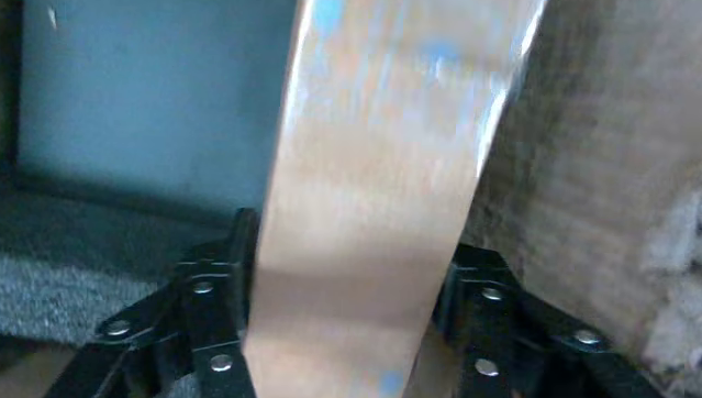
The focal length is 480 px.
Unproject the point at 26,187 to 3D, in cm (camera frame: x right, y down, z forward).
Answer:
(-20.7, -0.8, 28.7)

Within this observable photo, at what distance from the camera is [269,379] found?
134 mm

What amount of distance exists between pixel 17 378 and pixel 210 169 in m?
0.163

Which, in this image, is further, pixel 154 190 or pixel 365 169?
pixel 154 190

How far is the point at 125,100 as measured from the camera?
11.28 inches

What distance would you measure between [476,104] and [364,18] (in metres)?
0.033

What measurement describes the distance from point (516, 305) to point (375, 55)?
67mm

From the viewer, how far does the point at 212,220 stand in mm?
313

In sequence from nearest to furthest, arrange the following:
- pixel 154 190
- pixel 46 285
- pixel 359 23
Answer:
pixel 359 23 → pixel 46 285 → pixel 154 190

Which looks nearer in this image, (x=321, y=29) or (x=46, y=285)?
(x=321, y=29)

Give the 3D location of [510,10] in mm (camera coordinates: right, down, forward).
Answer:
(34, -41, 109)

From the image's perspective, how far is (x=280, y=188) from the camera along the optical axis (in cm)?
11.9

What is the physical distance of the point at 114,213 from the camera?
0.281 meters

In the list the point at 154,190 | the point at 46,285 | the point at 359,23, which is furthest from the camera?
the point at 154,190

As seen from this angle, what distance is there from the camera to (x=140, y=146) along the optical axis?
0.295 meters

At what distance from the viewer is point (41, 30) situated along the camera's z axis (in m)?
0.271

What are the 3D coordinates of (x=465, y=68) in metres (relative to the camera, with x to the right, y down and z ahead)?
(0.026, -0.030, 0.113)

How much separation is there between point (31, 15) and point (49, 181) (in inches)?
3.92

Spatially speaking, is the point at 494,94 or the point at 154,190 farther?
the point at 154,190

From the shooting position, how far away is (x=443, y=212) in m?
0.124

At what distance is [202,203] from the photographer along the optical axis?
30.9 centimetres

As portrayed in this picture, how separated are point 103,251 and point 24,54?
0.144 m

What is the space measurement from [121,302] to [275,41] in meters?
0.173
